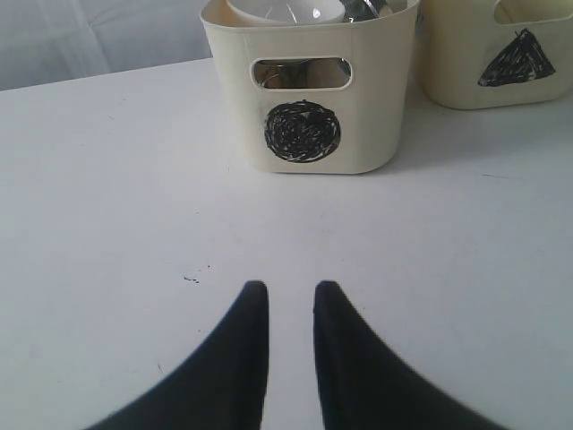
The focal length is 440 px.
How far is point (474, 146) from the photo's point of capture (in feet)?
1.50

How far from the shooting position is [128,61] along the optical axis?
2.468 feet

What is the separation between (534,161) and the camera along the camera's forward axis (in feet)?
1.40

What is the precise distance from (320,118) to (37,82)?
0.60 m

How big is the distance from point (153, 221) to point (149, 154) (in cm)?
12.5

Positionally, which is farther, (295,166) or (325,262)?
(295,166)

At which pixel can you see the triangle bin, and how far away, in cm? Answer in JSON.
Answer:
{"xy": [501, 54], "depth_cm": 45.0}

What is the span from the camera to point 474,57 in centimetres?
45.5

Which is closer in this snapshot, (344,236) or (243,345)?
(243,345)

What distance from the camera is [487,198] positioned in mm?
391

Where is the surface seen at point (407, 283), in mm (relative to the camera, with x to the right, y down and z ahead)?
(91, 65, 327)

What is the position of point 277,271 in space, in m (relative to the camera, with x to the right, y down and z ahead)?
(-0.006, 0.061, 0.349)

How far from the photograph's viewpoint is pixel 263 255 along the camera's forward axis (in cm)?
36.5

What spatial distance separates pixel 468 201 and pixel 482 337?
0.14 m

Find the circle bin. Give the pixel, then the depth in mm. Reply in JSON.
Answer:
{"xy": [309, 90], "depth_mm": 366}

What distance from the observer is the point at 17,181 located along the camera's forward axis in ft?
1.63

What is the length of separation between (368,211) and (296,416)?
0.621 feet

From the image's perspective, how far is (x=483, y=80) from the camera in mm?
472

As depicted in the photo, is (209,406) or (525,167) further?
(525,167)
